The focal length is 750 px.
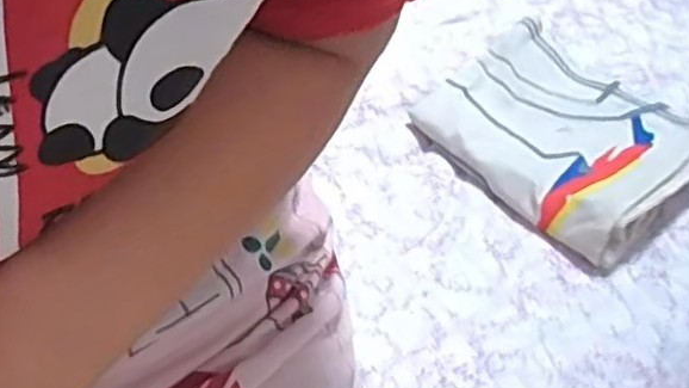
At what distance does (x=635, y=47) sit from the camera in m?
0.710

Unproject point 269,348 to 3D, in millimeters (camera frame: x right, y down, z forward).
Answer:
(-35, 71, 340)

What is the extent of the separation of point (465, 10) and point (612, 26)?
0.132 m

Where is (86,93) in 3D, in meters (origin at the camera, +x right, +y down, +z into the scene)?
(-0.066, -0.025, 0.185)

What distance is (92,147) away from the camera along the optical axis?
0.199m

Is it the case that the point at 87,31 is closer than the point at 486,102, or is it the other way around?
the point at 87,31

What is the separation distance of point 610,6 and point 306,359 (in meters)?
0.526

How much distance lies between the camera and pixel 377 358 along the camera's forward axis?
466mm

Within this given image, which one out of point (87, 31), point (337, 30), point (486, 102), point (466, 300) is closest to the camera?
point (87, 31)

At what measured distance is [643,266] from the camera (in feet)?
1.789

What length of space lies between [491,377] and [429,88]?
24.9cm

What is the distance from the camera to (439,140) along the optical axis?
58.8 centimetres

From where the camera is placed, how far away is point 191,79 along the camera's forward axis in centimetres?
20.1

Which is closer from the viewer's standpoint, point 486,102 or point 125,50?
point 125,50

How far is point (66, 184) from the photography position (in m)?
0.203

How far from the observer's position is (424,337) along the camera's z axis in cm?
48.0

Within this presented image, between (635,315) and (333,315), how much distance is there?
0.773 ft

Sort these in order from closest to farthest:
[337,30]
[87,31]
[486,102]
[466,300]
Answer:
[87,31]
[337,30]
[466,300]
[486,102]

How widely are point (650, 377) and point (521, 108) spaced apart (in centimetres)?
22.5

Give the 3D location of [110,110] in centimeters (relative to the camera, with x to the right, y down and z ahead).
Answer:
(-6.2, -2.2, 19.4)

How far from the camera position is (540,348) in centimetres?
48.8
